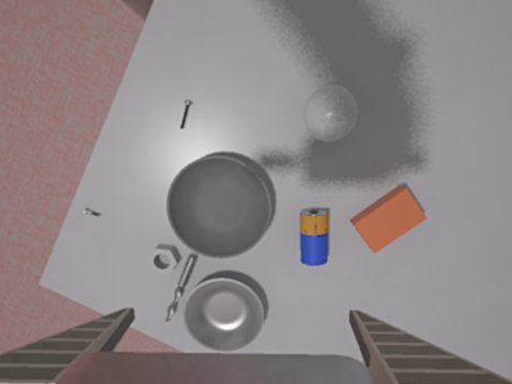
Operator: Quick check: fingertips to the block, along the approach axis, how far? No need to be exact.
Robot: 282 millimeters
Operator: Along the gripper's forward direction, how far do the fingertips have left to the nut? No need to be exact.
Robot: 293 millimeters
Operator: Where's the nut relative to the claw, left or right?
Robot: left
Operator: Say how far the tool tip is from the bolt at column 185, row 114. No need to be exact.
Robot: 322 millimeters
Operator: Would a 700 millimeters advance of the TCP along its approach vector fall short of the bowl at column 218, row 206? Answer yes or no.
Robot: no
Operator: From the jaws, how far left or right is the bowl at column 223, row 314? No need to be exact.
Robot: left 51 millimeters
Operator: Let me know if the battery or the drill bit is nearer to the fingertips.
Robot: the battery
